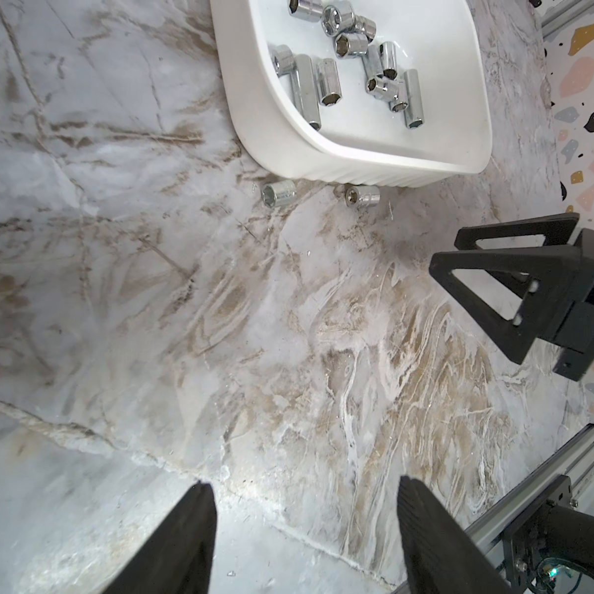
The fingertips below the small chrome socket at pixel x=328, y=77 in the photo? Yes.
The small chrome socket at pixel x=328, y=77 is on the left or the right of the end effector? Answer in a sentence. To bring the tool in line with the small chrome socket at pixel x=328, y=77, nudge it right.
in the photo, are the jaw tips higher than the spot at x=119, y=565 Yes.
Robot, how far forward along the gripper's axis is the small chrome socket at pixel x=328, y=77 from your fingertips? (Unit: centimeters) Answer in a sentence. The remaining forward travel before the fingers are even with the small chrome socket at pixel x=328, y=77 is 23.9 cm.
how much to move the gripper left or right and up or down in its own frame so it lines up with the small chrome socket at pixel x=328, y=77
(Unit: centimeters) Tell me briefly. Shift 1.6 cm right and 12.1 cm up.
